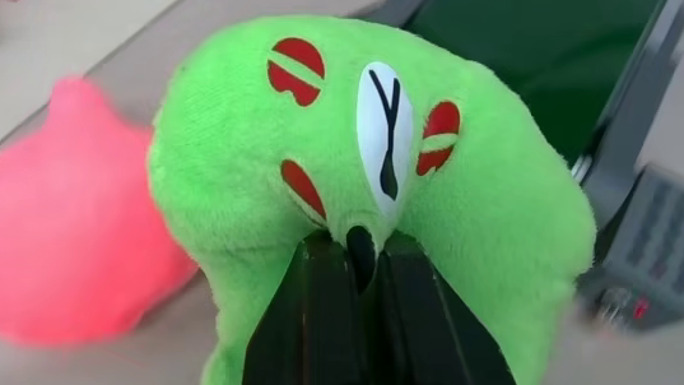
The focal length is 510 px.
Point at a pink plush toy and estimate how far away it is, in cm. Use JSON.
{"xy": [41, 226], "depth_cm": 16.4}
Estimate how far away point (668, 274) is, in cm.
19.4
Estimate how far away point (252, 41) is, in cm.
9.8
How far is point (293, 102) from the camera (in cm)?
9.2
